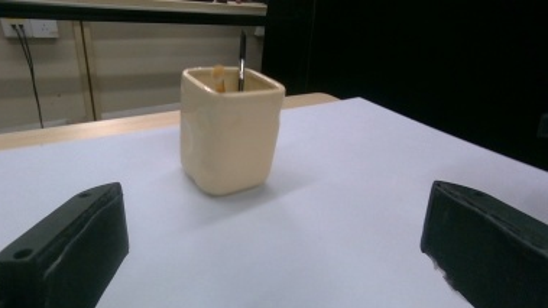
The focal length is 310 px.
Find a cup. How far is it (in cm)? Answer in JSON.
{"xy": [229, 125], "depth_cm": 27.1}
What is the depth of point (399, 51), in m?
1.149
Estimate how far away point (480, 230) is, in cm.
7.4
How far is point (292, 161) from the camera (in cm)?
40.4
